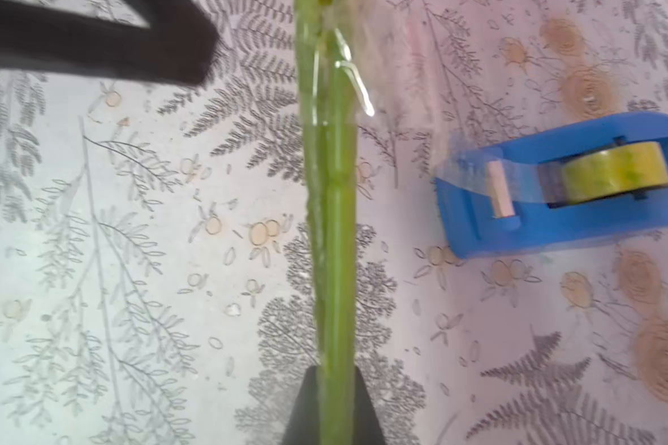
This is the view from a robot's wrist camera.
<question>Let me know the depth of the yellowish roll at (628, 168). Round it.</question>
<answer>17 centimeters</answer>
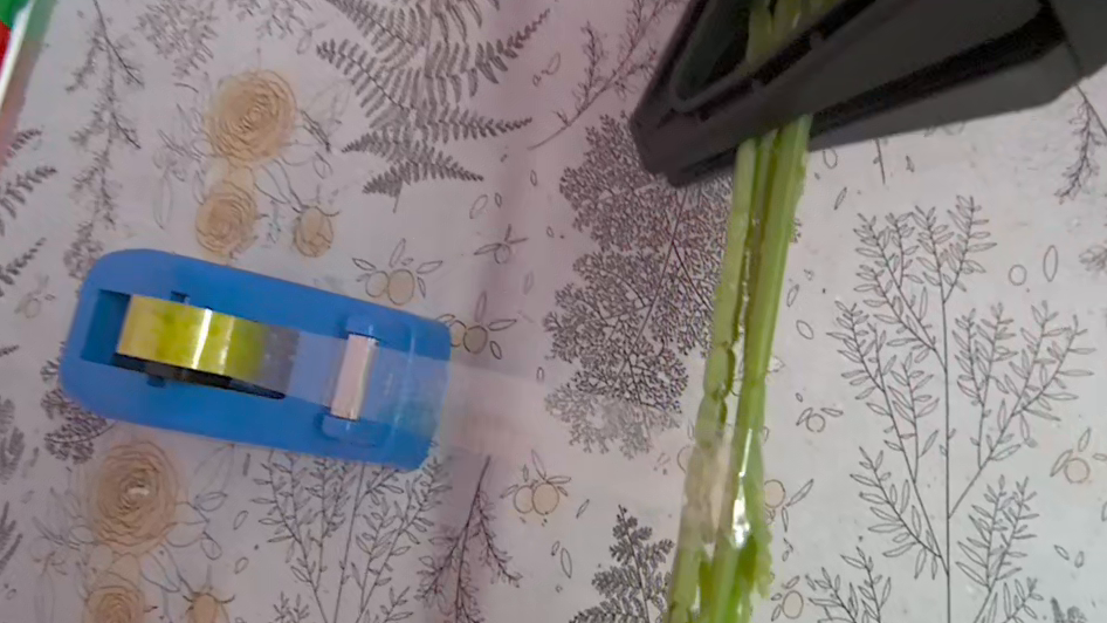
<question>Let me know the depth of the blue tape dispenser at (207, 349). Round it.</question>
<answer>24 centimeters</answer>
